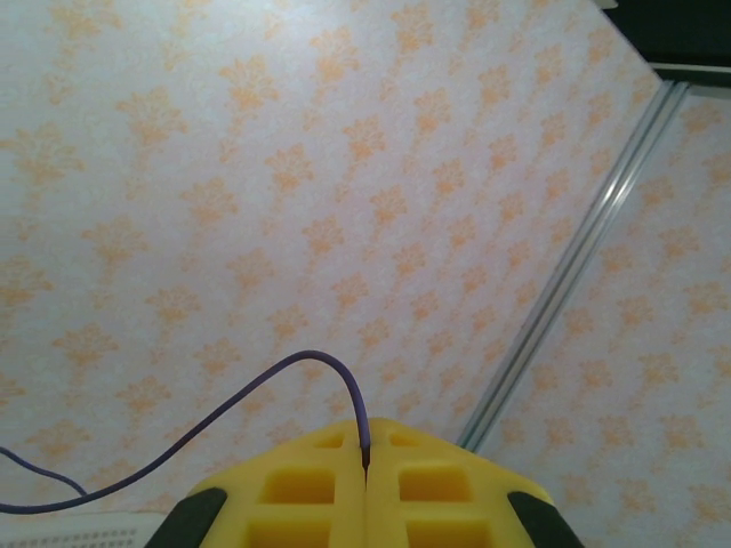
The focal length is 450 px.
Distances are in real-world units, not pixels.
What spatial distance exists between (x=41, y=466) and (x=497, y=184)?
670mm

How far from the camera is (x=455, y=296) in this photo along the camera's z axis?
0.712 metres

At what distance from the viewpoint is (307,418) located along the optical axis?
26.45 inches

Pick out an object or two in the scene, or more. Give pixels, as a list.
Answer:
- purple-grey cable [229, 402]

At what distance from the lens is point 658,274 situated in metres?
0.704

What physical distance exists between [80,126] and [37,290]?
16.1 cm

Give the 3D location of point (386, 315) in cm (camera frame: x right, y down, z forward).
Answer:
(3.9, 5.9, 65.7)

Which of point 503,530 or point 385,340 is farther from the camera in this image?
point 385,340

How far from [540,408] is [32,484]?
0.766 meters

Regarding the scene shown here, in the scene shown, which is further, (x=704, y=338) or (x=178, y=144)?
(x=704, y=338)

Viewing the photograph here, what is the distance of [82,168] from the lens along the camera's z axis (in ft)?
1.291

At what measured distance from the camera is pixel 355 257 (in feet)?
1.913

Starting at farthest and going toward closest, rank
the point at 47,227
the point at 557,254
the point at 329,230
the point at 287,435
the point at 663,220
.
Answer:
the point at 557,254, the point at 663,220, the point at 287,435, the point at 329,230, the point at 47,227

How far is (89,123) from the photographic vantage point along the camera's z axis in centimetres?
38.2

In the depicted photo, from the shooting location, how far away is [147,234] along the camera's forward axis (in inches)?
17.54

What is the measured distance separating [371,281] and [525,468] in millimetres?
493

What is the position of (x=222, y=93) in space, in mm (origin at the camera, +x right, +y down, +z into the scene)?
(-130, -172, 422)

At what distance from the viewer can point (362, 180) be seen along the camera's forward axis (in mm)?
538
